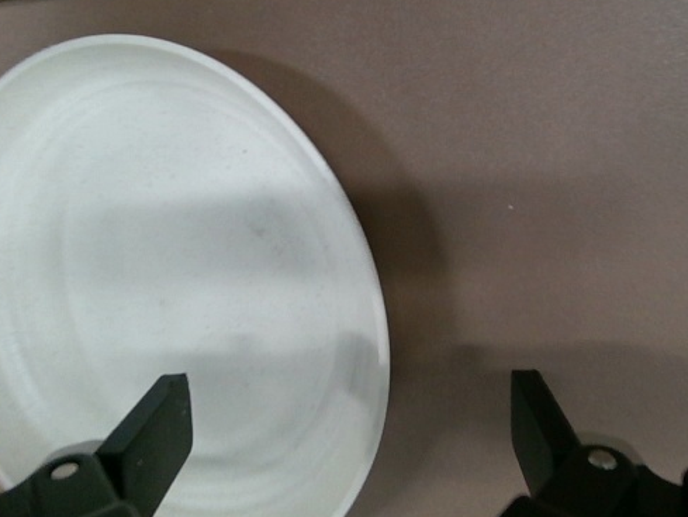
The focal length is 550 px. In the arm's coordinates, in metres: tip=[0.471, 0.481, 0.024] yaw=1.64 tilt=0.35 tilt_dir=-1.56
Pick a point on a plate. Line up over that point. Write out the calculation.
Plate: at (141, 224)
Going straight down, the gripper lands at: (361, 371)
Gap right in the image ≈ -0.088 m
Gap up in the image ≈ 0.042 m
Image right, in the arm's axes = (cos(yaw), sin(yaw)) = (cos(1.64), sin(1.64)) = (-0.069, 0.998)
Image up, in the arm's axes = (-sin(yaw), cos(yaw)) = (-0.998, -0.069)
Move = gap right × image right + gap up × image up = -0.088 × (-0.069, 0.998) + 0.042 × (-0.998, -0.069) = (-0.036, -0.091) m
Goal = tip + move = (0.471, 0.481) + (-0.036, -0.091) = (0.435, 0.390) m
Distance to move = √((-0.036)² + (-0.091)²) = 0.098 m
Lined up before the move (within 0.02 m)? 0.098 ≥ 0.02, so no
